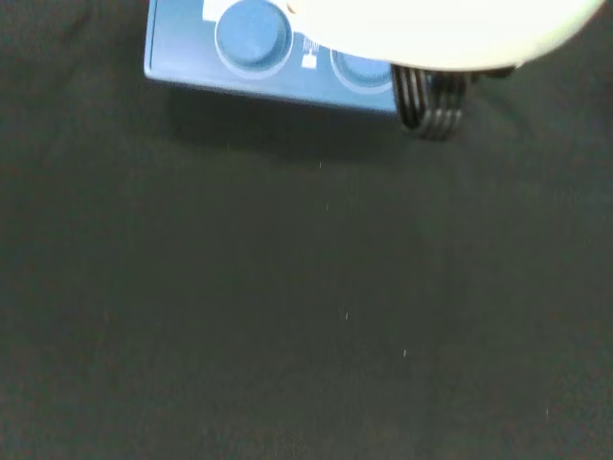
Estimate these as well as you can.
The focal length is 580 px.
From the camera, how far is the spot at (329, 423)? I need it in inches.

Close to 11.9 in.

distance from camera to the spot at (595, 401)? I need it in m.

About 0.306 m.

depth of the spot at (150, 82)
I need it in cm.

I'd estimate 34.9 cm.

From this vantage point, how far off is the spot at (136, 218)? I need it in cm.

Around 33.0 cm.

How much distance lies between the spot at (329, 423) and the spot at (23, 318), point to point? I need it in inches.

Close to 6.7 in.

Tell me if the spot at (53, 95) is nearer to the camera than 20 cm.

nope

